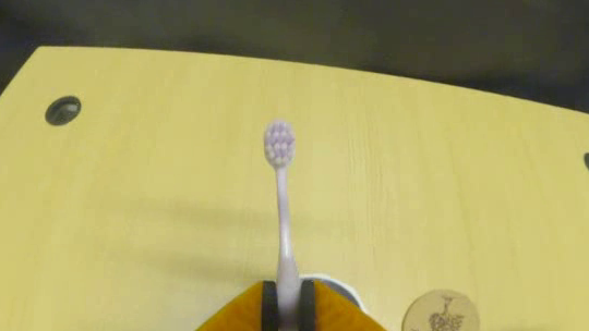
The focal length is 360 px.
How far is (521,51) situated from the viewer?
1.612 ft

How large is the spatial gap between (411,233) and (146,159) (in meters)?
0.31

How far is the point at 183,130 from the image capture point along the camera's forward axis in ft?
1.33

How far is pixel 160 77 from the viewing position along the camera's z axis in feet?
1.50

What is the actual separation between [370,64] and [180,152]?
362 mm

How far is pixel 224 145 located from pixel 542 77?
609mm

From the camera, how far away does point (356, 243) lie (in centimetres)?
34.0

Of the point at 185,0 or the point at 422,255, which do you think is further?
the point at 185,0

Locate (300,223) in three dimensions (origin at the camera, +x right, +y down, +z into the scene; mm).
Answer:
(6, 68, 350)

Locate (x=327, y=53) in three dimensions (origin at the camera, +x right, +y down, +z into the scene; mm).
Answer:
(57, -210, 544)

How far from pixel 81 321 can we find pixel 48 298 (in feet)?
0.15

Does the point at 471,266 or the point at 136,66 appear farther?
the point at 136,66

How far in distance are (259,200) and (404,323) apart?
8.13 inches

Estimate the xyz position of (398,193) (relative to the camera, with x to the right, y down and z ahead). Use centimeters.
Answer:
(11.9, 3.8, 38.2)

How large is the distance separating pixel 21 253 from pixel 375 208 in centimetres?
39.1

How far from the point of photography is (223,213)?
344 millimetres

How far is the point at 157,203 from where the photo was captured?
1.117 feet

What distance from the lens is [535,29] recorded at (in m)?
0.45

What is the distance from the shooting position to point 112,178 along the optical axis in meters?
0.35

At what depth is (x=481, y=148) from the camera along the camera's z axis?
1.441 ft
